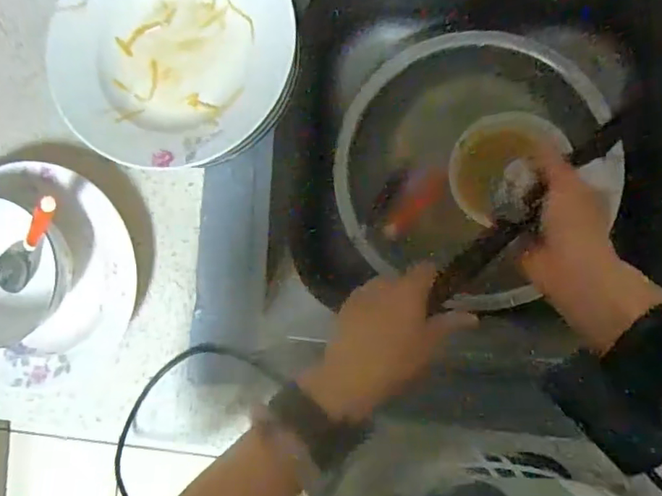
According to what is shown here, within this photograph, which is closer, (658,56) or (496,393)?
(496,393)

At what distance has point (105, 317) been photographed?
484 millimetres

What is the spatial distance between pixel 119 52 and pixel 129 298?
0.689ft

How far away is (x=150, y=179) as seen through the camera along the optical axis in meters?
0.49

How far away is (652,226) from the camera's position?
529 millimetres

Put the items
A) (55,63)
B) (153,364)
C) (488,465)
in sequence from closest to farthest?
(488,465), (55,63), (153,364)

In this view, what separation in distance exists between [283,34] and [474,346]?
27.2cm

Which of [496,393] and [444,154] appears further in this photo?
[444,154]

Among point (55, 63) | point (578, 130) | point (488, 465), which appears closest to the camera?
point (488, 465)

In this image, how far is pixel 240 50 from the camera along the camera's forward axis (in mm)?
434

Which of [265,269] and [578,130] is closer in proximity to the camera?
[265,269]

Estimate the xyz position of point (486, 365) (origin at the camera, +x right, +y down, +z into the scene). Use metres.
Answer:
(0.108, 0.082, 0.395)

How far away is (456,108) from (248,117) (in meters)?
0.27

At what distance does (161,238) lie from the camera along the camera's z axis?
493mm

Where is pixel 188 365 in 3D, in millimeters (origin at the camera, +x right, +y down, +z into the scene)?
(-130, 107, 494)

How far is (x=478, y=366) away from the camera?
395mm

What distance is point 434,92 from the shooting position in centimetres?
58.5

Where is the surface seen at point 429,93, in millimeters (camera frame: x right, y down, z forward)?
(104, -165, 585)

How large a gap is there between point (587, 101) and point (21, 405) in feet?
2.04

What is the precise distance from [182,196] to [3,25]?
0.25 metres

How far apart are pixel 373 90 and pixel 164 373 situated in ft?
1.17

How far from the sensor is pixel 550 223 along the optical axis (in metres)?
0.40

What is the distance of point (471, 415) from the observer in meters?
0.39
